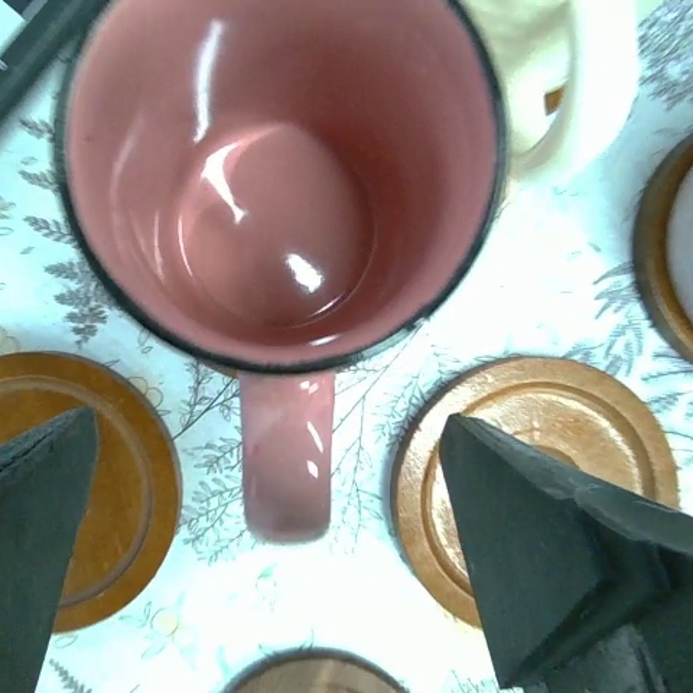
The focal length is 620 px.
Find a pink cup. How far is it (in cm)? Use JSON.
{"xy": [285, 191], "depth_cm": 22.8}
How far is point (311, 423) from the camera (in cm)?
12.3
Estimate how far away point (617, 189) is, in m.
0.24
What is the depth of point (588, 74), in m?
0.16
